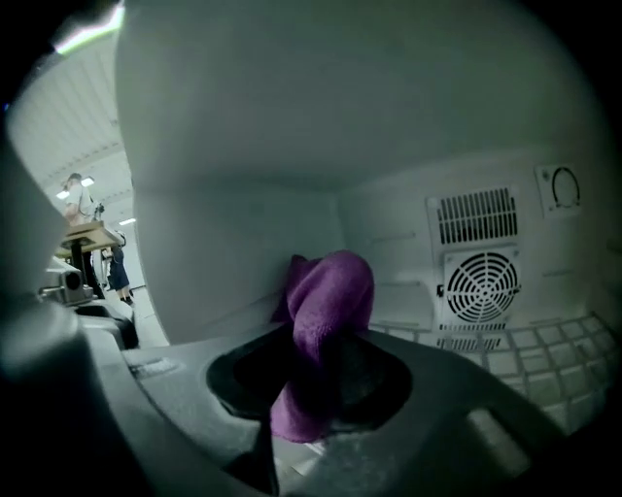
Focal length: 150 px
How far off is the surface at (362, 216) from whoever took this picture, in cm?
Roughly 16.7 cm from the viewpoint.
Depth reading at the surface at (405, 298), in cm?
About 14.8 cm.
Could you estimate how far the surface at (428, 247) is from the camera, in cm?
Roughly 12.4 cm.
